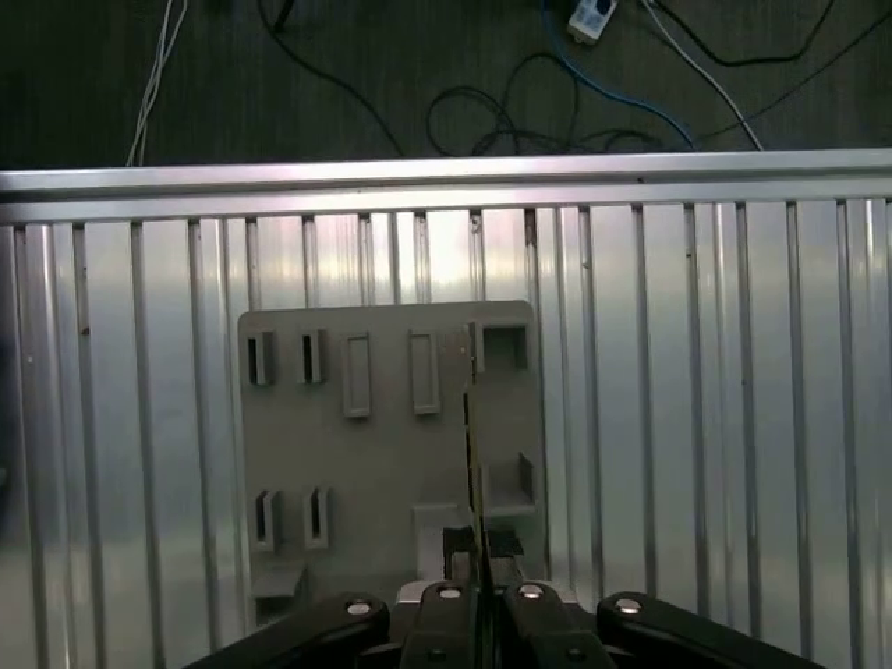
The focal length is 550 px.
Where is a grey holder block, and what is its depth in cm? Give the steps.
Pixel: (423, 340)
Endpoints: (422, 331), (427, 413)
Span in pixels = sqrt((427 - 422)^2 + (413 - 331)^2) = 82 px
Actual span: about 5.6 cm
Depth = focal length * actual span / span in pixels = 550 * 5.6 / 82 = 37.6 cm
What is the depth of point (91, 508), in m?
0.38
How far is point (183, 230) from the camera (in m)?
0.39
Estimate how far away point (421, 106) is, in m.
1.23
